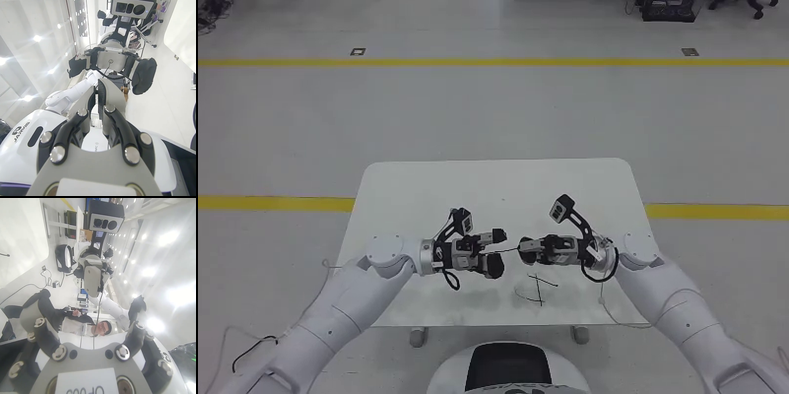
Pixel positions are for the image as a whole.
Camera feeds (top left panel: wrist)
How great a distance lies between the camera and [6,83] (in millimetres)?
3470

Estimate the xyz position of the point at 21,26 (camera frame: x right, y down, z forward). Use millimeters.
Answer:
(-2819, -2638, 3245)

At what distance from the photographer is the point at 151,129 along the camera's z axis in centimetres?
219.4

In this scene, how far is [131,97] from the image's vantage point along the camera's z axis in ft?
13.399

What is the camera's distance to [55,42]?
187.73 inches

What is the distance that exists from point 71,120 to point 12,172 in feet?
1.286

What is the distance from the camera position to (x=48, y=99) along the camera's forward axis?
57.0 cm

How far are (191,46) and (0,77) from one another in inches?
186.71

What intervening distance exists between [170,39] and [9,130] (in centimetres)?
88.6

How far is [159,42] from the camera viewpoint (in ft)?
6.450

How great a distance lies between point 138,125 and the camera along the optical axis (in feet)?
9.661

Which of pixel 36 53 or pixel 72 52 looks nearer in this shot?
pixel 36 53

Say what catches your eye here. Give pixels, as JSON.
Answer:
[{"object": "zip tie", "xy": [106, 69]}]

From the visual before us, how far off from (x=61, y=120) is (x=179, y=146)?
0.531 meters

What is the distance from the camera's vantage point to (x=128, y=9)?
6.06 inches

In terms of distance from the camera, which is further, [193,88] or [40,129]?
[193,88]

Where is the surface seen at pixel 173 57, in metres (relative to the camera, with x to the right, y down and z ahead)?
(1.195, -0.638, 1.498)

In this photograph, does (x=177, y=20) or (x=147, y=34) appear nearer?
(x=177, y=20)
